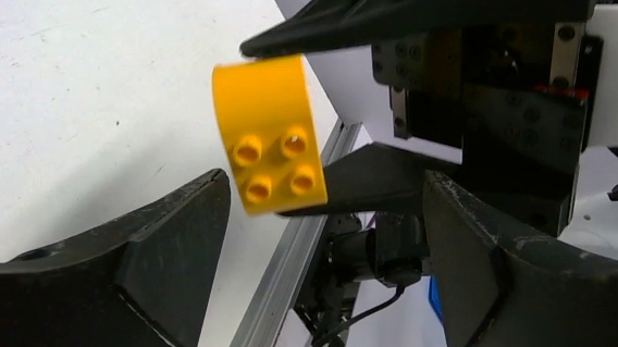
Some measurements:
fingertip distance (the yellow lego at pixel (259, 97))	4 centimeters.
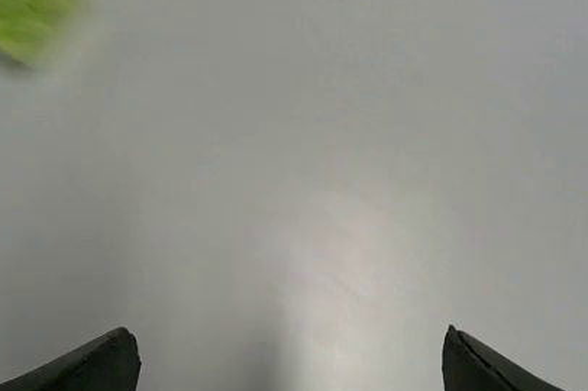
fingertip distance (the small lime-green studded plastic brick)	22 centimeters.
